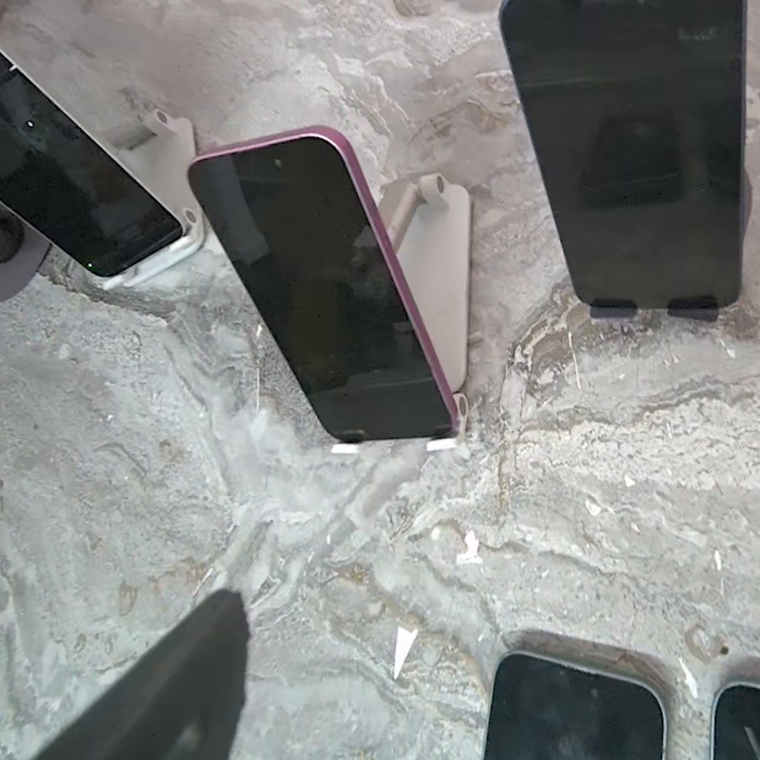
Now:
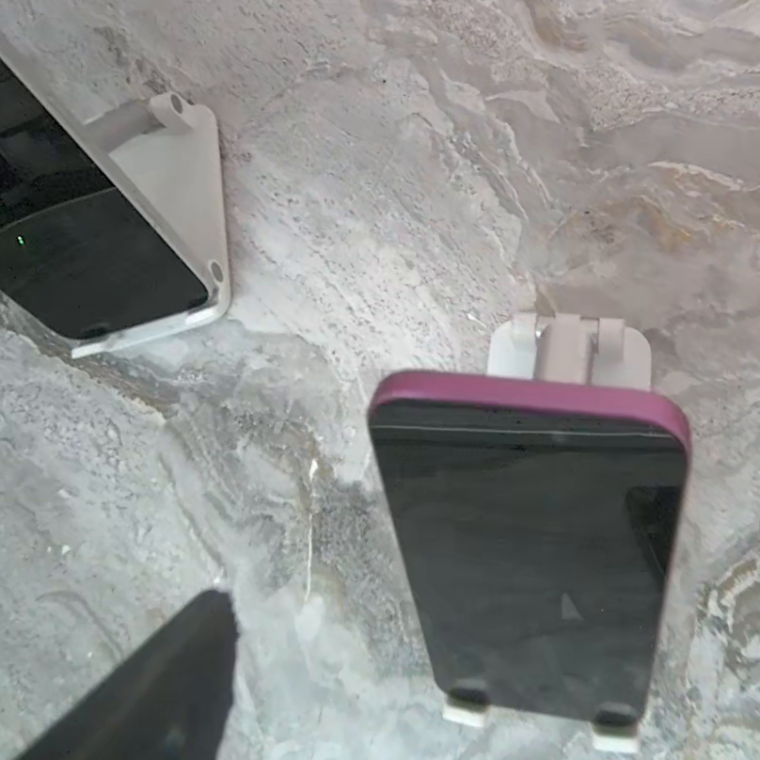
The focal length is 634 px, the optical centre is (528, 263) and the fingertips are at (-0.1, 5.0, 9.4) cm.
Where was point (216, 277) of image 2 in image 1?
[190, 219]
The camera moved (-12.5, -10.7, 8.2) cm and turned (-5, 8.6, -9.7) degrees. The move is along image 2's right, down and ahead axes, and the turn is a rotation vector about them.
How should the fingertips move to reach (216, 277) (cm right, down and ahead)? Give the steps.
Match in image 1: (190, 219)
Lens distortion: small
With the camera's turn undone = (190, 219) rotated by (5, -8.6, 9.7) degrees = (69, 84)
Disparity in y = 84 − 277 = -193 px
Pixels from centre = 84 − 263 = -179 px
Depth = (focal length × move down − pixels from centre × move ahead) ÷ disparity = (634 × (-10.7) − (-179) × 8.2) ÷ (-193) = (-6783.8 − (-1467.8)) ÷ (-193) = -5316 ÷ (-193) = 27.5 cm
Right of the camera = (x − centre x) × depth ÷ focal length = (216 − 528) × 27.5 ÷ 634 = -13.5 cm
Down from the camera = (y − centre y) × depth ÷ focal length = (277 − 263) × 27.5 ÷ 634 = 0.6 cm
From the fingertips = (right, down, depth) − fingertips = (-13.5, 0.6, 27.5) − (-0.1, 5.0, 9.4) = (-13.4, -4.4, 18.1) cm
Would closing now pinch that exact spot? no
